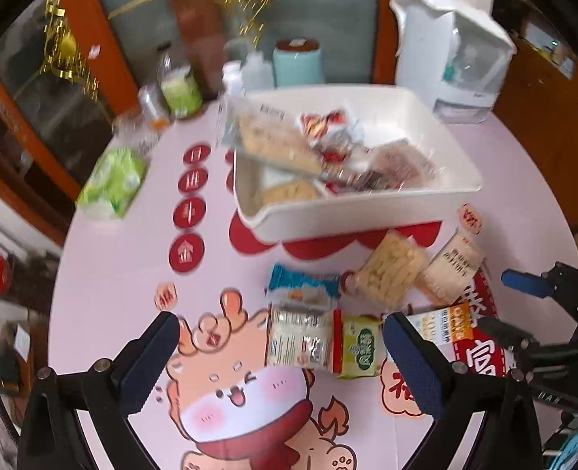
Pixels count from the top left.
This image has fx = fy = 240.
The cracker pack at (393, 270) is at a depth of 10.0 inches.
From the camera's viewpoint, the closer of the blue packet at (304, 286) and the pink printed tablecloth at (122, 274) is the blue packet.
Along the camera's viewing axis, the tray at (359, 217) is 10.6 inches out.
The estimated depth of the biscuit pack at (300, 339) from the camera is 9.2 inches.
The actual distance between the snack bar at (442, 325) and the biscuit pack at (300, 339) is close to 6.5 inches.
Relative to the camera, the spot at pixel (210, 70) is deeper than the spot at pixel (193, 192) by 3.9 inches.
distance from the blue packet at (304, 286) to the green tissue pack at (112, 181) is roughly 14.9 inches
